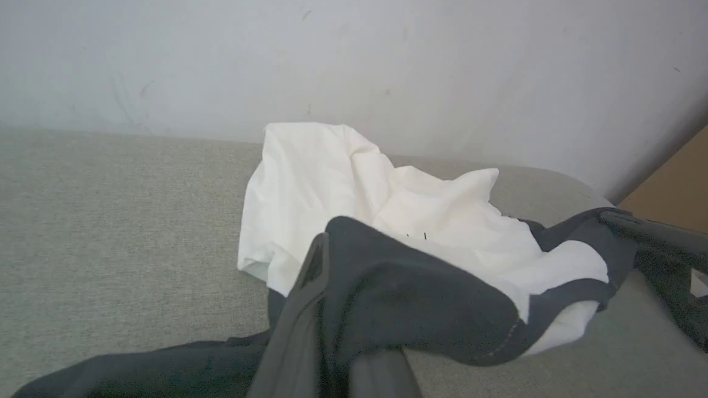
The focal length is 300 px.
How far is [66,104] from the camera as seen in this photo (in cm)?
37.5

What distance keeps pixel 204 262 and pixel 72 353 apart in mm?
81

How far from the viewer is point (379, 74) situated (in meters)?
0.475

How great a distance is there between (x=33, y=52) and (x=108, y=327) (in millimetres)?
389

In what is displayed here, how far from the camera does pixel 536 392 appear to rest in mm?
205

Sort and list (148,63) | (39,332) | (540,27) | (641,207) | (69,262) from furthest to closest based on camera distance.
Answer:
(641,207) → (540,27) → (148,63) → (69,262) → (39,332)

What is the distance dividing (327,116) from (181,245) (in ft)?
1.131

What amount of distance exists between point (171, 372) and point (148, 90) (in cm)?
39.8

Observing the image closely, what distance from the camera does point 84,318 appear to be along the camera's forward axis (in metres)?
0.155

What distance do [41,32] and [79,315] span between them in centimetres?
37.0

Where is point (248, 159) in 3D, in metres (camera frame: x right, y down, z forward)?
(-0.112, -0.041, 0.317)

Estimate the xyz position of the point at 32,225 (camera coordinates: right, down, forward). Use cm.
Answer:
(-21.8, 1.8, 18.8)

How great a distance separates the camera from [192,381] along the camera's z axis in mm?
137

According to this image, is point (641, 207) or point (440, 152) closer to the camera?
point (440, 152)

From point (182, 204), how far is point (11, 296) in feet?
0.373

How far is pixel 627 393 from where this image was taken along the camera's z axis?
228 mm

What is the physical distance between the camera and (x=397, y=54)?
458 mm

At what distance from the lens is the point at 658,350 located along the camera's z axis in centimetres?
27.6

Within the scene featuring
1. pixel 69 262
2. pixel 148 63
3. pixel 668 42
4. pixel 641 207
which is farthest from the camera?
pixel 641 207

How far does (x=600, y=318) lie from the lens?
27.9 centimetres

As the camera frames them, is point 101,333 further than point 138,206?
No

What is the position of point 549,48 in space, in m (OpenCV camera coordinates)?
(0.338, -0.261, 0.522)
